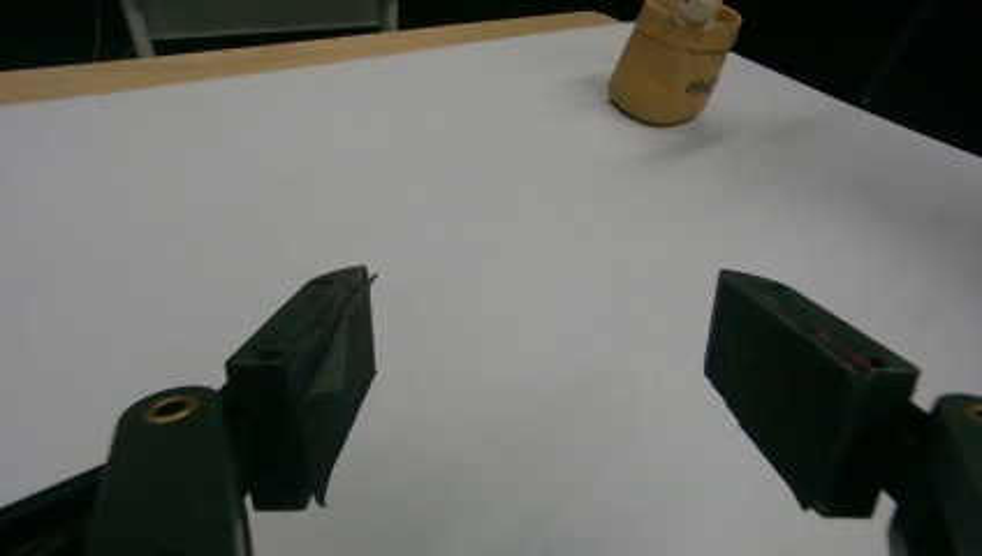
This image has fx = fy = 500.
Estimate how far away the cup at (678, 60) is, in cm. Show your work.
Actual span ≈ 7.3 cm
Endpoints: (630, 39), (716, 78)
Apparent span = √((716 - 630)² + (78 - 39)²) = 94 px
Distance = focal length × actual span / apparent span = 500 × 7.3 / 94 = 38.8 cm
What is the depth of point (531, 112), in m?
0.389
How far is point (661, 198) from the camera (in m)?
0.326
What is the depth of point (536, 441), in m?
0.189
